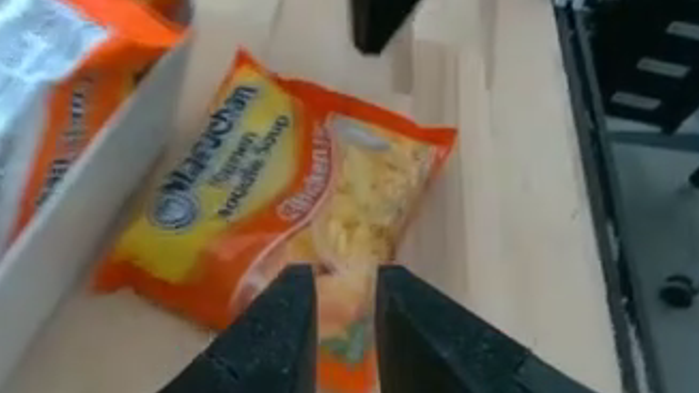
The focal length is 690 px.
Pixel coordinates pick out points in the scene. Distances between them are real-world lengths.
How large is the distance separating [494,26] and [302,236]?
0.760 ft

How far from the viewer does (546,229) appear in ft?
1.19

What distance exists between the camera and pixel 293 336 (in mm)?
79

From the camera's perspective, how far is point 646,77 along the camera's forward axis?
2.126ft

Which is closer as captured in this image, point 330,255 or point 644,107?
point 330,255

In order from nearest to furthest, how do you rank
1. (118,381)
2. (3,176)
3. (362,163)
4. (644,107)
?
(3,176)
(118,381)
(362,163)
(644,107)

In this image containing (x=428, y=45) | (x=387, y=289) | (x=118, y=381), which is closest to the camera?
(x=387, y=289)

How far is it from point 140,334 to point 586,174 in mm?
251

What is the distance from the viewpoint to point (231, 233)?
28.3 cm

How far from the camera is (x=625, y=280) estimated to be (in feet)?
1.17

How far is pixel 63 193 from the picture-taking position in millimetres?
214

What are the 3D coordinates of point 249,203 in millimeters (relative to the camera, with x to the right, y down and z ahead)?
(-43, 3, 291)

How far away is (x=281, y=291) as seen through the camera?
0.307ft

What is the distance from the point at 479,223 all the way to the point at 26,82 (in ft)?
0.73

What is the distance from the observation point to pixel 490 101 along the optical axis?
16.02 inches

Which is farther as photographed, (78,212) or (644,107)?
(644,107)

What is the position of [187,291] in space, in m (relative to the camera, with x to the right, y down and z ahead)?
(-0.067, 0.039, 0.279)

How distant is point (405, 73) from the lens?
0.40 meters

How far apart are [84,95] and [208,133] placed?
8.6 cm

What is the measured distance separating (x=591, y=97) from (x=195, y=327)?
0.913ft

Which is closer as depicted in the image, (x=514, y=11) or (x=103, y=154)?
(x=103, y=154)

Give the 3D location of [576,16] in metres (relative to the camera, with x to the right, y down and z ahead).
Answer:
(0.149, -0.121, 0.472)

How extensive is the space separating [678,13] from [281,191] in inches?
17.51
